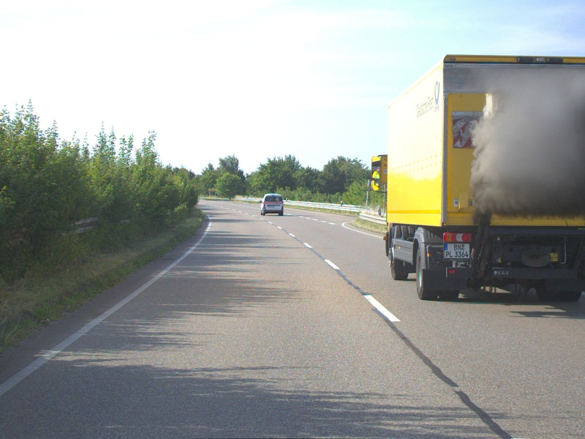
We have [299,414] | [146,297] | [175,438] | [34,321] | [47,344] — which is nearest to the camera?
[175,438]

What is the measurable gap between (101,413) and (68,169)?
36.1 ft

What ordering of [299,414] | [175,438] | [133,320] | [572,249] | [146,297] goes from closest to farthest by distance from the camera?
[175,438] → [299,414] → [133,320] → [572,249] → [146,297]

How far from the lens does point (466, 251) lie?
50.5 ft

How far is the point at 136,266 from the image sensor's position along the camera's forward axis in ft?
78.6

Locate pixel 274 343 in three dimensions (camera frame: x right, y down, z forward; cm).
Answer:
(-20, 131, 1334)

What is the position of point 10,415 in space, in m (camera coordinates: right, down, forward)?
(-2.00, 1.37, 8.83)

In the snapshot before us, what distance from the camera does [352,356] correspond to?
12264 millimetres

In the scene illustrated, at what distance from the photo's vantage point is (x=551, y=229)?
1548cm

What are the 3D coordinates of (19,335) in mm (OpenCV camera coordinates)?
(-2794, 1182, 12811)

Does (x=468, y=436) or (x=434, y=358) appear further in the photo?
(x=434, y=358)

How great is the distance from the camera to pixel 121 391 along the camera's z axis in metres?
9.92

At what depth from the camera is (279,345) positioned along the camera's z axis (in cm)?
1311

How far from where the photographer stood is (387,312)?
55.7 feet

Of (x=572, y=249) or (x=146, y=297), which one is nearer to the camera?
(x=572, y=249)

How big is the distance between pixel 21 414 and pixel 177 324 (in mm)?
6258

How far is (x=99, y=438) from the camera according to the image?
794 cm

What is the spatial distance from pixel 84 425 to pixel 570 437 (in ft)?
10.6

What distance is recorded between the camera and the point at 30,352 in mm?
12326

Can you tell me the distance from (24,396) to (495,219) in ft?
24.3

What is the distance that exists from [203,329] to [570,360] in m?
4.47

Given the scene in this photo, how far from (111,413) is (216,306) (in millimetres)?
8970

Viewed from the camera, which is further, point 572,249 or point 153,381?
point 572,249
